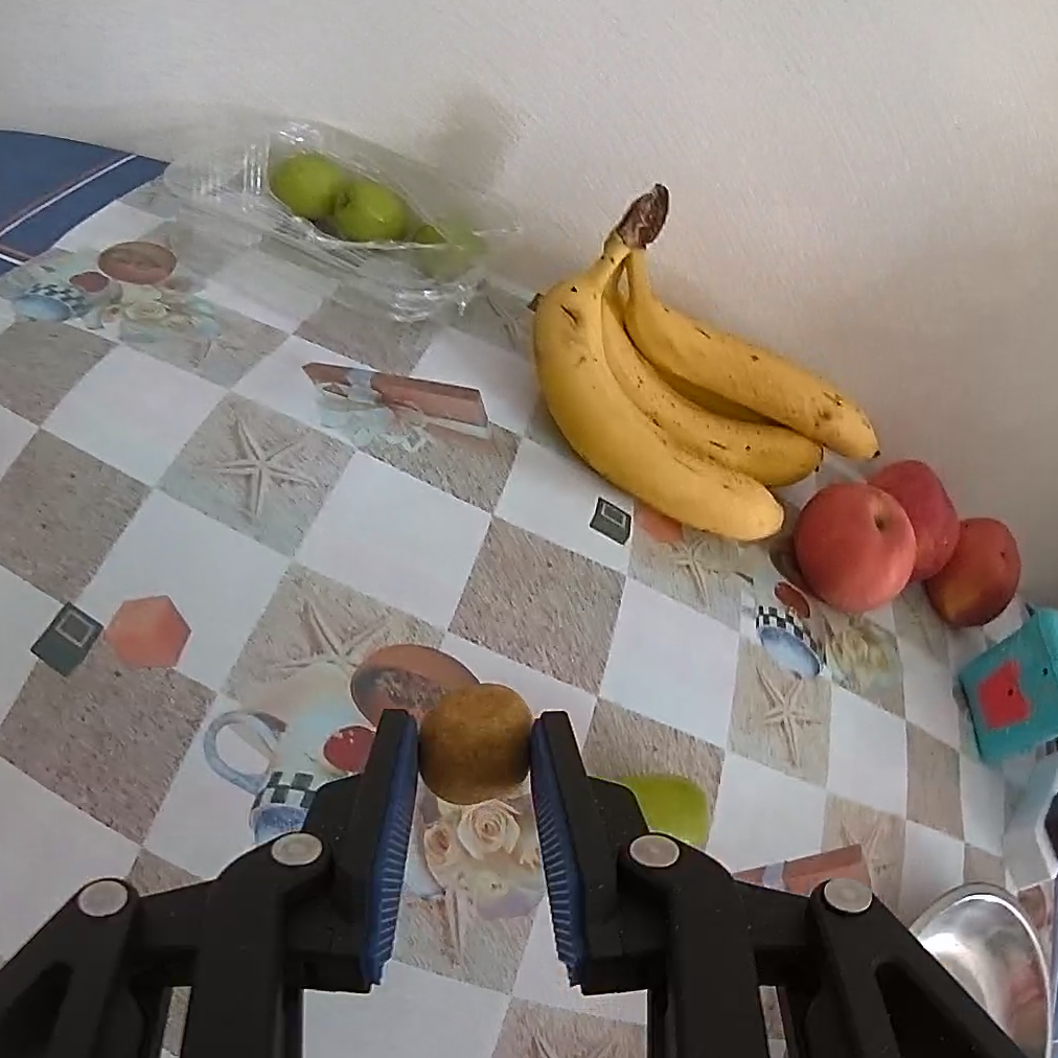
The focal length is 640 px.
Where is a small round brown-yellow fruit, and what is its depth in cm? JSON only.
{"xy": [475, 735], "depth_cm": 12.1}
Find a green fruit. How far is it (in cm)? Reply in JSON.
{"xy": [306, 183], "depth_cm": 34.5}
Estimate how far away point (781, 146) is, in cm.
28.4
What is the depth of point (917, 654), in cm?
33.5
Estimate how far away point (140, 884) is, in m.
0.168
